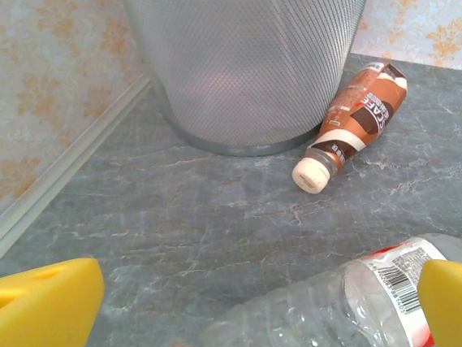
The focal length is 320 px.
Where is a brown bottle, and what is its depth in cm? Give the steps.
Position in the image: (357, 127)
Opposite edges: (327, 113), (370, 143)
Span in the image = √((370 − 327)² + (143 − 113)²) = 52 px
Real span ≈ 5.1 cm
Distance = focal length × real span ÷ span in the image = 320 × 5.1 ÷ 52 = 31.4 cm
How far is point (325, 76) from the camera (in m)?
0.289
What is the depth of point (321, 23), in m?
0.234
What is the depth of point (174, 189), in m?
0.308
